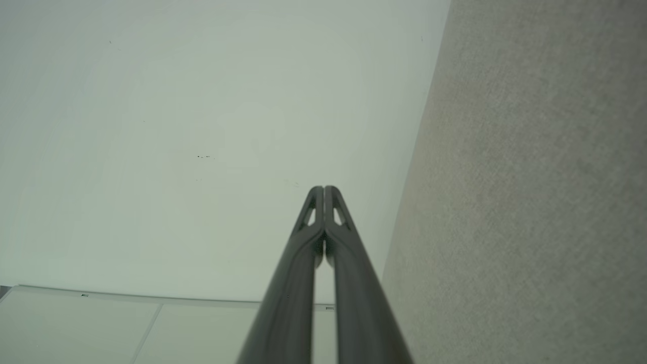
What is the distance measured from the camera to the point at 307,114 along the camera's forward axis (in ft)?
1.958

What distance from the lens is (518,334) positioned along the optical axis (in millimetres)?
168

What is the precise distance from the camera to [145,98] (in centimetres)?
58.5

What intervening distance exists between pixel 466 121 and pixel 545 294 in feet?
0.516

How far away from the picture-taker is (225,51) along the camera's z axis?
0.526m

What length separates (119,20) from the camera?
492mm

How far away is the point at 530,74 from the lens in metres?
0.160

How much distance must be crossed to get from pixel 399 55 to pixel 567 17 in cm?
41.3

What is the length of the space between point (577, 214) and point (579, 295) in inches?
1.75

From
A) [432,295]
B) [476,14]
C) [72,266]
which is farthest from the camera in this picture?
[72,266]

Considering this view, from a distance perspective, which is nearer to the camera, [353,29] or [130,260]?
[353,29]

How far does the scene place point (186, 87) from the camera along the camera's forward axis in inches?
22.47

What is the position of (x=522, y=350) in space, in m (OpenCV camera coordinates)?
(0.139, 0.119, 0.163)

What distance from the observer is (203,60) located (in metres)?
0.538

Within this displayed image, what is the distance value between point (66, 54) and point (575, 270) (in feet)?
2.879

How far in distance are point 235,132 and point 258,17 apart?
10.42 inches

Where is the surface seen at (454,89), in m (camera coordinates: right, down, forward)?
(0.143, -0.097, 0.265)

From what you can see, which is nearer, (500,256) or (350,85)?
(500,256)

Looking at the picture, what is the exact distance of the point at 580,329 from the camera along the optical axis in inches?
4.95

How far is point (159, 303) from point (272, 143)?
76.4 cm

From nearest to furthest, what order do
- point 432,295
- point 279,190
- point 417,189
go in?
point 432,295 < point 417,189 < point 279,190

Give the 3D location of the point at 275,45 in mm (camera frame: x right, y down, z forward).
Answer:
(-97, -280, 516)

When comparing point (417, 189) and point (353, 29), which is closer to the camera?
point (417, 189)
